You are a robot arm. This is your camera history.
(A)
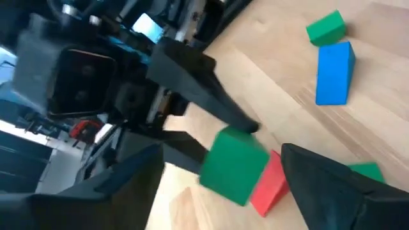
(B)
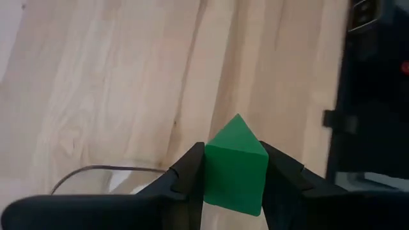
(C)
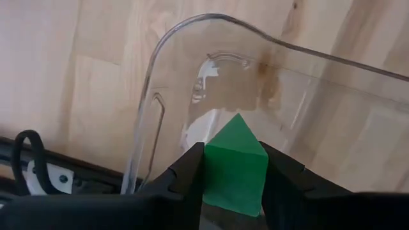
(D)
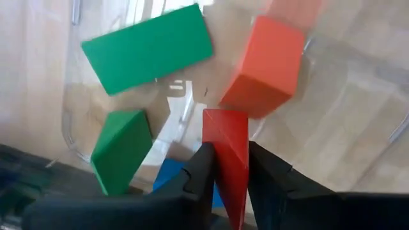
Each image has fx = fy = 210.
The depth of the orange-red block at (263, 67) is 10.4 cm.
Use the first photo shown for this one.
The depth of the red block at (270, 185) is 20.3 cm.
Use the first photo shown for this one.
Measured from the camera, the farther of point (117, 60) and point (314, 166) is point (117, 60).
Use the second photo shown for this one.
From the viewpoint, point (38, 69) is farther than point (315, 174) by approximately 16.0 cm.
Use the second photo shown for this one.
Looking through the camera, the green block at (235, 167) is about 9.0 cm away.
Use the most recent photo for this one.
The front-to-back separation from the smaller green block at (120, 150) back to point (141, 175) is 6.3 cm.
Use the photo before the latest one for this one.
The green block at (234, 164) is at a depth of 8.6 cm.
